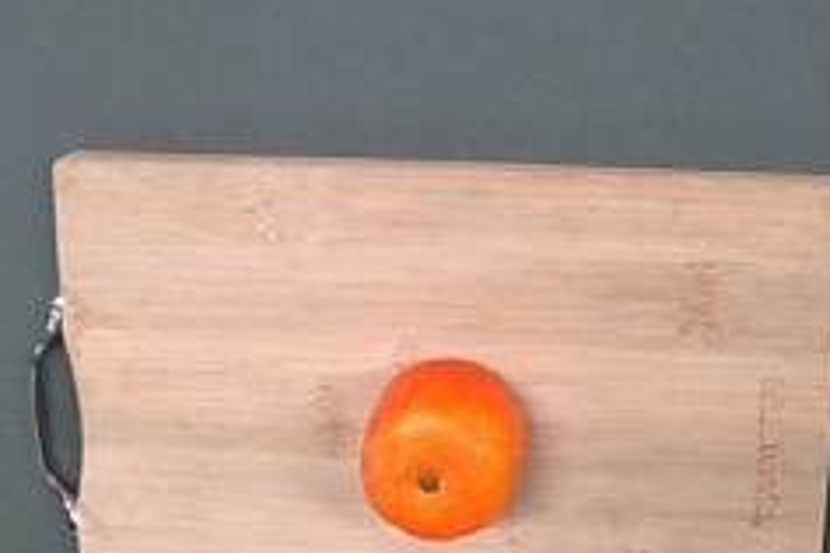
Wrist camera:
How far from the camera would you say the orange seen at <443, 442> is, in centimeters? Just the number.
52.7
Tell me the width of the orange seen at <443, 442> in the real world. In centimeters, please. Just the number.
6.3
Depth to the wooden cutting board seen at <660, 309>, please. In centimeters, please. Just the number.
56.5
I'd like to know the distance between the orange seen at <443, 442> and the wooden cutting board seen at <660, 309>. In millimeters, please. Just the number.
107
